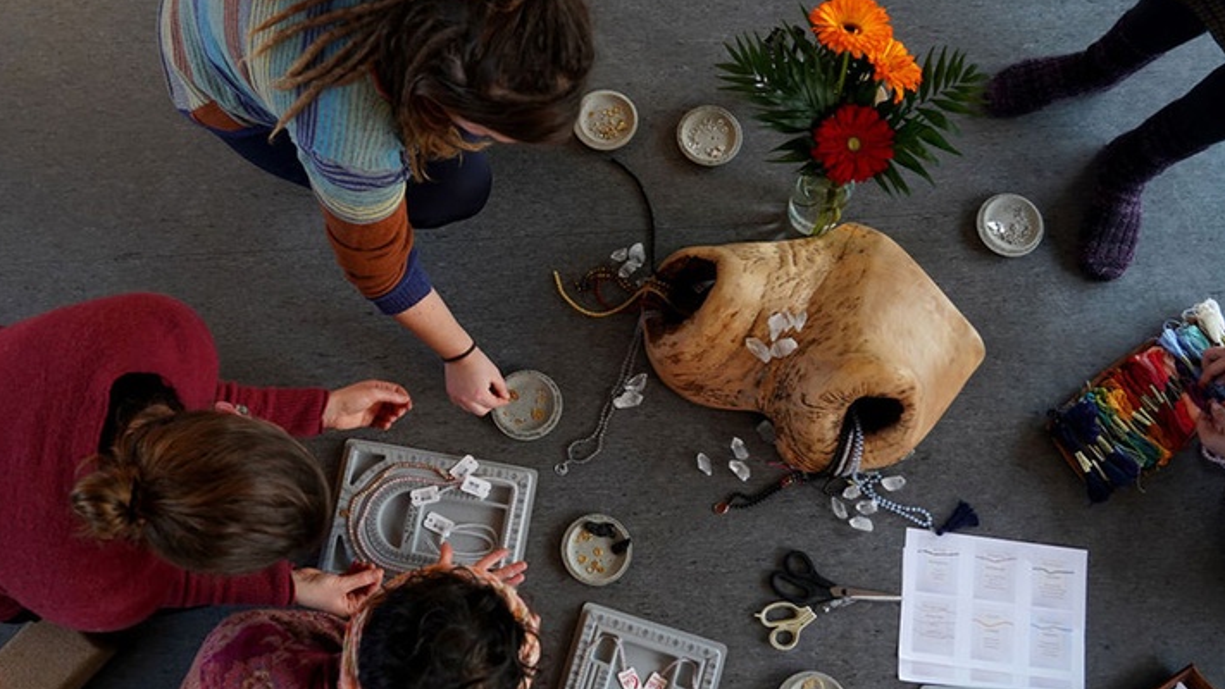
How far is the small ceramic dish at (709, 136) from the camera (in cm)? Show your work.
Edge pixels: (674, 136), (743, 136)
Actual size ≈ 15.7 cm
Size in the image = 743 - 674 = 69 px
Focal length ≈ 920 px
Depth = focal length · actual size / size in the image = 920 · 15.7 / 69 = 209.3 cm
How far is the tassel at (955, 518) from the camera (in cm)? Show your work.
Edge pixels: (968, 502), (939, 535)
Actual size ≈ 9.1 cm
Size in the image = √((968 - 939)² + (535 - 502)²) = 44 px
Depth = focal length · actual size / size in the image = 920 · 9.1 / 44 = 190.3 cm
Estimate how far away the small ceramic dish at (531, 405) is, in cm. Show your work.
Edge pixels: (490, 412), (562, 412)
Actual size ≈ 15.2 cm
Size in the image = 562 - 490 = 72 px
Depth = focal length · actual size / size in the image = 920 · 15.2 / 72 = 194.2 cm
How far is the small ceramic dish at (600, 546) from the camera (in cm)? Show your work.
Edge pixels: (595, 513), (595, 587)
Actual size ≈ 15.4 cm
Size in the image = 587 - 513 = 74 px
Depth = focal length · actual size / size in the image = 920 · 15.4 / 74 = 191.5 cm
